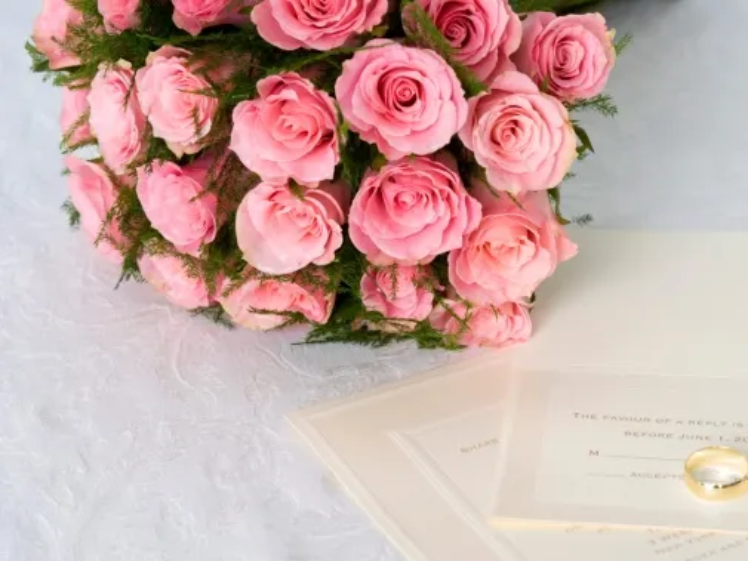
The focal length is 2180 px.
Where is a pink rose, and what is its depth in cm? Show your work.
Pixel: (402, 98)
Edge pixels: (342, 71), (459, 126)
Size in the image = sqrt((459 - 342)^2 + (126 - 71)^2) = 129 px
Real size: about 3.9 cm
Distance = focal length * real size / size in the image = 2180 * 3.9 / 129 = 65.9 cm
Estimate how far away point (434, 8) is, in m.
0.68
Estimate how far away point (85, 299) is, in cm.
77.7
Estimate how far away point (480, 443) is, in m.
0.71
